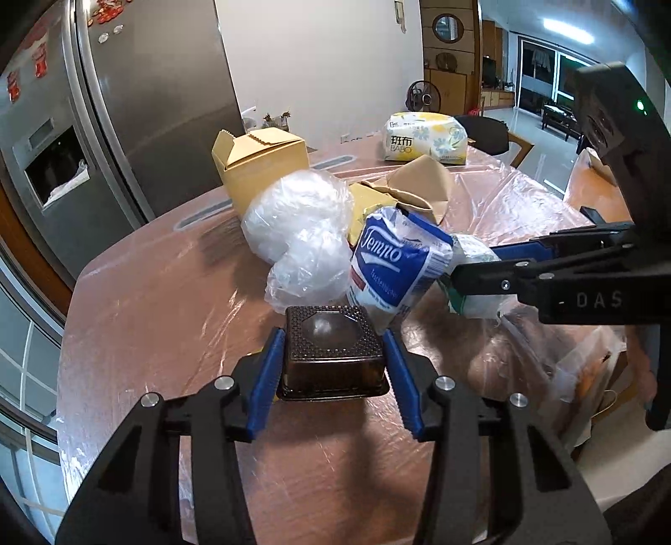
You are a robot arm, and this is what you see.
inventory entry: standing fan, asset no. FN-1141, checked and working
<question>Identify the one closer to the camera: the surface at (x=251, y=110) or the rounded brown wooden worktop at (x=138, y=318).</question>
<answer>the rounded brown wooden worktop at (x=138, y=318)</answer>
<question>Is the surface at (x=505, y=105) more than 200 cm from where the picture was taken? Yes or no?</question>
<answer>yes</answer>
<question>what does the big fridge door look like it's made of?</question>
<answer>stainless steel or similar metal</answer>
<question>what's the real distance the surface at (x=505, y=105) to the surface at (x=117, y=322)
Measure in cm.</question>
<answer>approximately 651.4 cm</answer>
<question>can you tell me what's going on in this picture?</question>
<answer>a gripper with blue-lined fingers is at a small dark plastic container on a plastic-covered table cluttered with bags and packaging, with a fridge and another room behind it.</answer>
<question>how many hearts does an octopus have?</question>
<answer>an octopus has three hearts.</answer>
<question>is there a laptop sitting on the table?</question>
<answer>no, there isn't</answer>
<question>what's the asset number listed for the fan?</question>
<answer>FN-1141</answer>
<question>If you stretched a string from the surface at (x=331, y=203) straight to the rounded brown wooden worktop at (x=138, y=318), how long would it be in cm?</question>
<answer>approximately 21.1 cm</answer>
